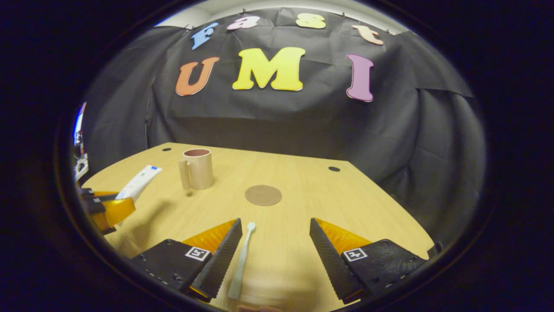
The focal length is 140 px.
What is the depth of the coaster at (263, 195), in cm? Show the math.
Actual size ≈ 9.4 cm
Opposite edges: (244, 195), (281, 195)
Apparent size = 281 − 244 = 37 px
Depth = focal length × actual size / apparent size = 140 × 9.4 / 37 = 35.6 cm
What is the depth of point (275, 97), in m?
0.600
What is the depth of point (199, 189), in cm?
31.3
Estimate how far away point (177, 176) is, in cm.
35.8
